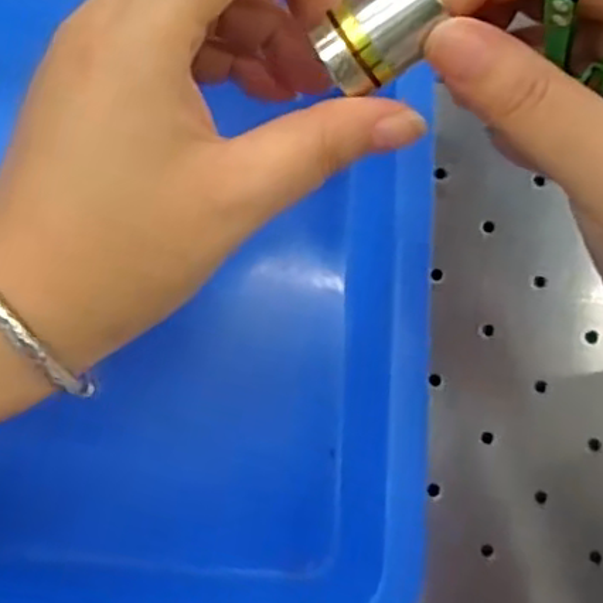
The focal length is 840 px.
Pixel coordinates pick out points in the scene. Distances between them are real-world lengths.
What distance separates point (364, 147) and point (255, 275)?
140 millimetres

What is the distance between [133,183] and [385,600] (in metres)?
0.174

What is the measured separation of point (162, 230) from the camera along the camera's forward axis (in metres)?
0.183

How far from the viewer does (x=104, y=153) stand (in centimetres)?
17.8

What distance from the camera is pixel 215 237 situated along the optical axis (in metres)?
0.190

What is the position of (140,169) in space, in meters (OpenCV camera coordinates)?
(-0.035, -0.029, 0.180)

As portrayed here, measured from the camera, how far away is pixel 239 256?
337 mm

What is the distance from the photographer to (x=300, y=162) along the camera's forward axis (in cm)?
19.6

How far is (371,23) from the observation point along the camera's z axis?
0.637 feet

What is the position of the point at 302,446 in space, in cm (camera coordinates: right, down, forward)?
(-0.1, 5.3, 32.4)

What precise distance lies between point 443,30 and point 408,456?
0.152m

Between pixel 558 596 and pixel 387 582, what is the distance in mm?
116

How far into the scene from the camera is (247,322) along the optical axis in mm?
336

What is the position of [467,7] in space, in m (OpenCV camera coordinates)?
(0.038, -0.068, 0.195)

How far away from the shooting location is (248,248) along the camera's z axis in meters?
0.336

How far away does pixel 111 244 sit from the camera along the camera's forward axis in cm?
18.1
